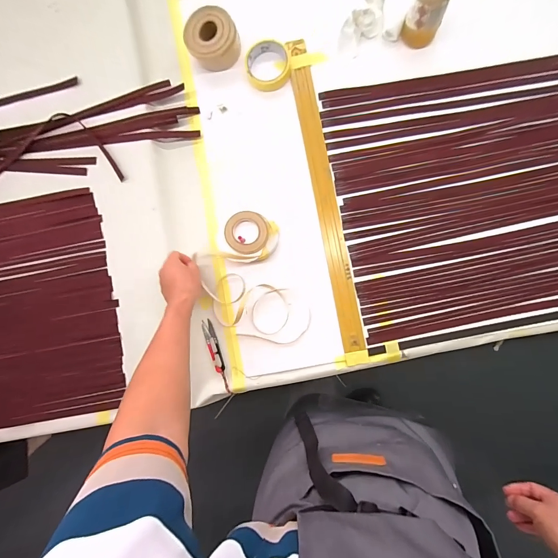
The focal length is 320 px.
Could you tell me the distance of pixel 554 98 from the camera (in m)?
0.599

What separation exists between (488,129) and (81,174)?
82.9cm

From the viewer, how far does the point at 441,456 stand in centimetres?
57.6

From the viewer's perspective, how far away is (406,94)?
2.162 feet

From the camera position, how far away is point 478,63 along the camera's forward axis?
0.630 metres

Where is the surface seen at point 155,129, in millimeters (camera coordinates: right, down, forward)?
(-248, -301, 639)

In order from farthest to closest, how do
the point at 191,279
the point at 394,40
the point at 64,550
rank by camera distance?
the point at 394,40, the point at 191,279, the point at 64,550

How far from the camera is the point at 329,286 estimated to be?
624mm

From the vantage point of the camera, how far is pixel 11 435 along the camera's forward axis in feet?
2.136

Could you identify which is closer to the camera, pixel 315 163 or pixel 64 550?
pixel 64 550

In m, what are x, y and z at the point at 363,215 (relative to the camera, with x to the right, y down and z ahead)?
(0.170, -0.126, 0.627)

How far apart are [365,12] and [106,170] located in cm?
59.0

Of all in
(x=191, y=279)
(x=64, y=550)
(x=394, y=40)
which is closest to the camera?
(x=64, y=550)

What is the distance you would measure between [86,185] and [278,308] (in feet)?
1.515

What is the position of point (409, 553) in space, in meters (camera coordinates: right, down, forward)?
(0.105, 0.221, 0.258)

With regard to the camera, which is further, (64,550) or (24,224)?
(24,224)

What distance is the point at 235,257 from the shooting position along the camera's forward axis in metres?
0.607

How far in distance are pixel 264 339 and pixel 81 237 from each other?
0.429 m

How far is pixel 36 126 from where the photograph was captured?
64.2 centimetres

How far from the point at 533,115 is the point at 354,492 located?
750 mm

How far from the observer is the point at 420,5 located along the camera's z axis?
54.2 centimetres

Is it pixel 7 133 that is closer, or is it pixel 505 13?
pixel 505 13

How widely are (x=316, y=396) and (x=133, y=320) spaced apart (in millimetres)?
430
